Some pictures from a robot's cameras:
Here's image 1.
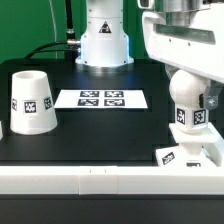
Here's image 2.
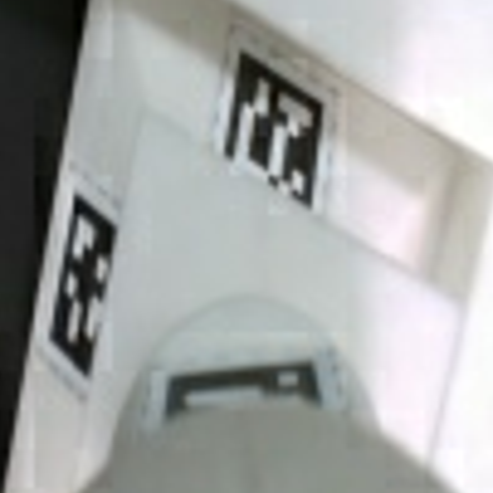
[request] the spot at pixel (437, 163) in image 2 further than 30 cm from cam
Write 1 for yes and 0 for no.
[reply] 0
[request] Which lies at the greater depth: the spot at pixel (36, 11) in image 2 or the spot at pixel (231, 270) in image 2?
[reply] spot at pixel (36, 11) in image 2
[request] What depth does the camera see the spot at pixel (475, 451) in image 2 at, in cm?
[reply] 16.5
